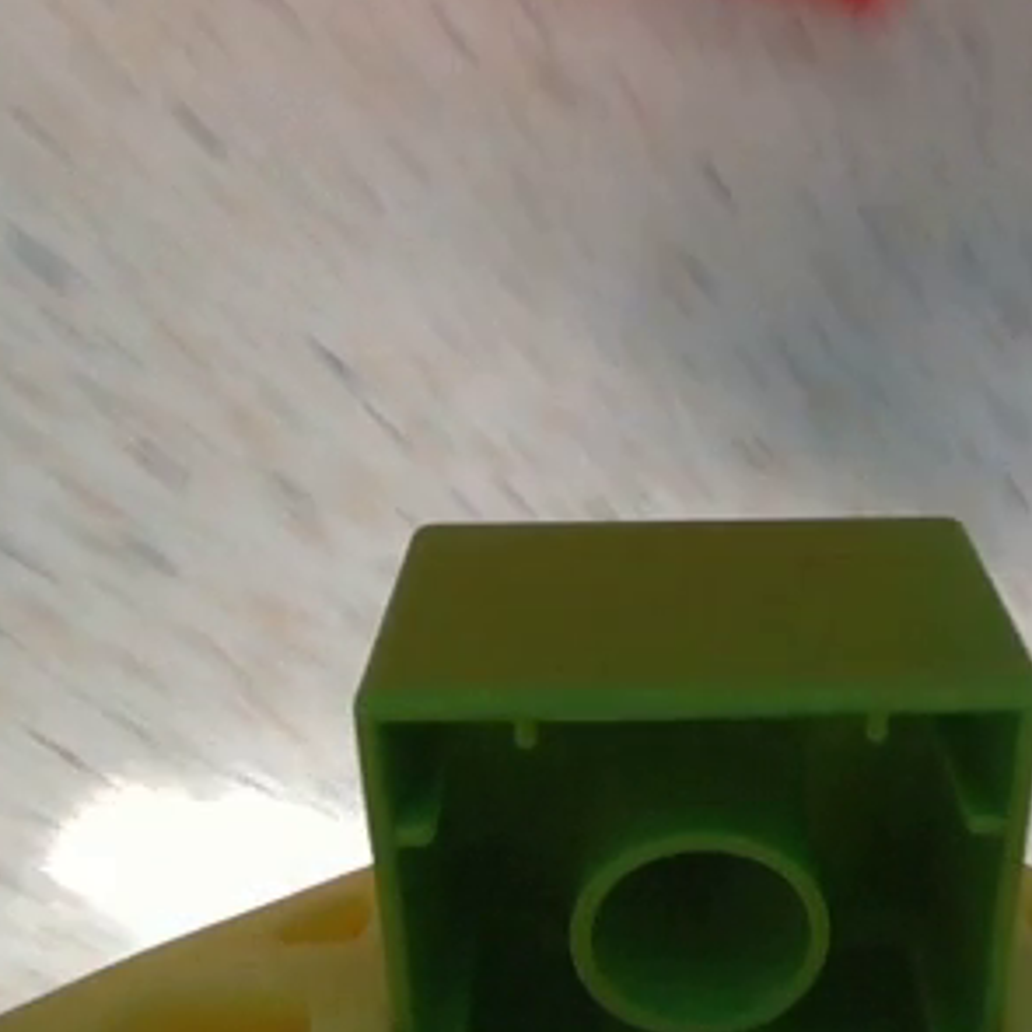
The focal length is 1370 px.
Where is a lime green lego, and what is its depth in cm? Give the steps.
Location: (701, 774)
Edge pixels: (383, 885), (1012, 885)
Size in the image = 1012 - 383 = 629 px
True size ~ 3.0 cm
Distance = focal length * true size / size in the image = 1370 * 3.0 / 629 = 6.5 cm
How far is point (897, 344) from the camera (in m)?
0.165
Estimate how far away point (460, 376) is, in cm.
16.8
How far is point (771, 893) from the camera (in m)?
0.070
